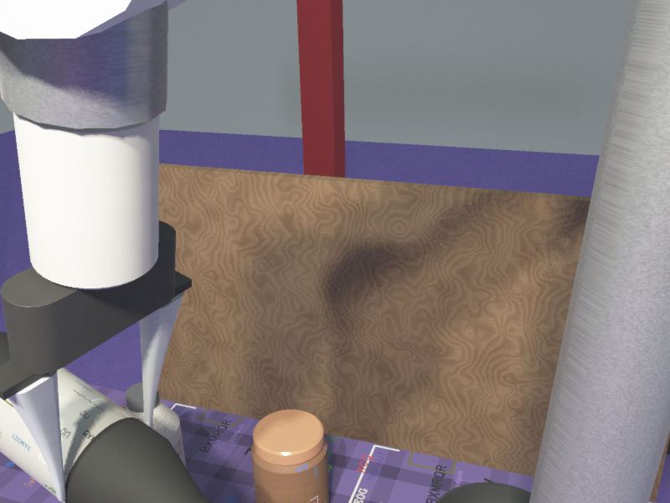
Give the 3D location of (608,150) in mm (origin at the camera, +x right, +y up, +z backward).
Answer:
(130, 48, -309)

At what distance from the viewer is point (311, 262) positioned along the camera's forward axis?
3.583 feet

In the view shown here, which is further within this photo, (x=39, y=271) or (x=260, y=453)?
(x=260, y=453)

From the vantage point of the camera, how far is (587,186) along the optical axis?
3.996m

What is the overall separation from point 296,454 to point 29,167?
1.311ft

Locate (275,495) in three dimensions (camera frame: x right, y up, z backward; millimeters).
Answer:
(-55, -224, -599)

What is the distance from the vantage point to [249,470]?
70.1cm

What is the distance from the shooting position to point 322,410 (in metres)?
1.204

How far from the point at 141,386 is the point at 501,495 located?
0.359 meters

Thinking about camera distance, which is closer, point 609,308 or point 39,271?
point 39,271

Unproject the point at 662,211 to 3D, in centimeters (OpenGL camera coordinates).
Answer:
(14.7, 1.8, -29.2)

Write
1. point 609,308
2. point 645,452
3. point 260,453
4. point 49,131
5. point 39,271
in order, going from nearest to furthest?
point 49,131 < point 39,271 < point 609,308 < point 645,452 < point 260,453

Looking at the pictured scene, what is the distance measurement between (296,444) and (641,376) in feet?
1.137

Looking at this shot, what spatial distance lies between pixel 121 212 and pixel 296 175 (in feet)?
2.592

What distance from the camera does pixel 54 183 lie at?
256 mm

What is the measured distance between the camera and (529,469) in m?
1.103

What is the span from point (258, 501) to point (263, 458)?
5.9cm

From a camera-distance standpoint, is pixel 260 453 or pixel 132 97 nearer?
pixel 132 97

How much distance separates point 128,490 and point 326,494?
31.3 cm

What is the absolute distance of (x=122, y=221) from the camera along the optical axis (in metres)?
0.273

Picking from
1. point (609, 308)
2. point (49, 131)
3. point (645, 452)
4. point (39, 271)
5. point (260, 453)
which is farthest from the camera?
point (260, 453)

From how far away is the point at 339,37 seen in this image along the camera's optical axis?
3110mm

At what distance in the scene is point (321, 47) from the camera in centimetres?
303.9
